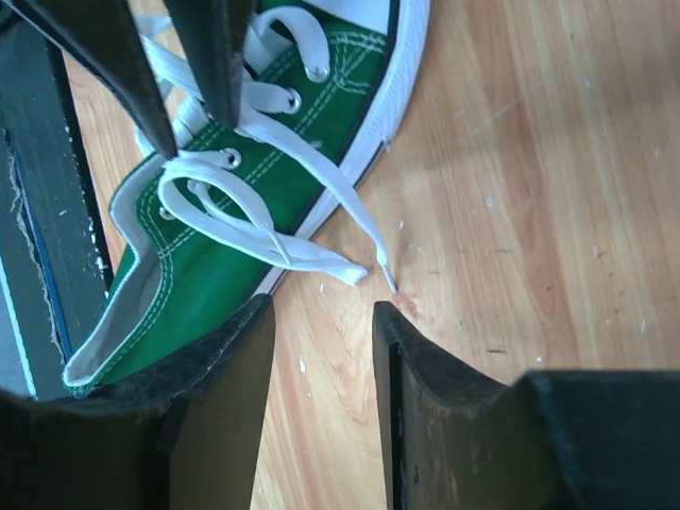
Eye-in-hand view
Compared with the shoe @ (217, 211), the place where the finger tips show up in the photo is lower.
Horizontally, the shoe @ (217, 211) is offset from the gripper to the left.
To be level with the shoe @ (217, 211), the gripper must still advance 5.3 centimeters.
